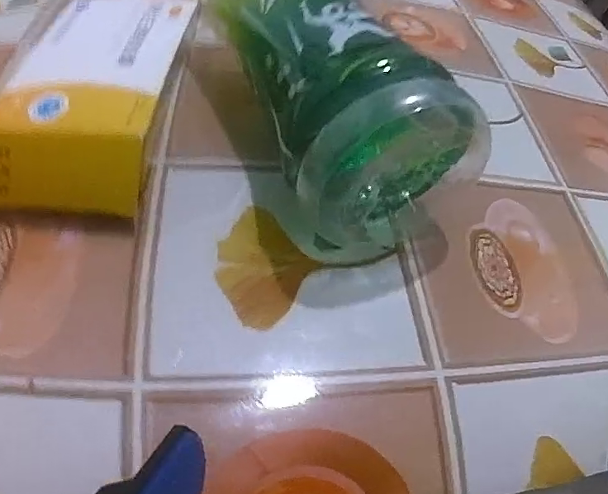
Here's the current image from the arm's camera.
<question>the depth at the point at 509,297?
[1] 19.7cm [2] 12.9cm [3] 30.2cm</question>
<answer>[1]</answer>
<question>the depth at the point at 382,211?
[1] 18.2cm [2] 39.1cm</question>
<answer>[1]</answer>
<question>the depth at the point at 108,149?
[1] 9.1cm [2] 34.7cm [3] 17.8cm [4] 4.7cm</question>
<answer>[3]</answer>
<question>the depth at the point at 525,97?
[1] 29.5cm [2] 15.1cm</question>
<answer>[1]</answer>
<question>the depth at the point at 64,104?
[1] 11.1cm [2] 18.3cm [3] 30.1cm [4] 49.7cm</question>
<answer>[2]</answer>
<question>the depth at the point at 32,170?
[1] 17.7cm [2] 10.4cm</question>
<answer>[1]</answer>
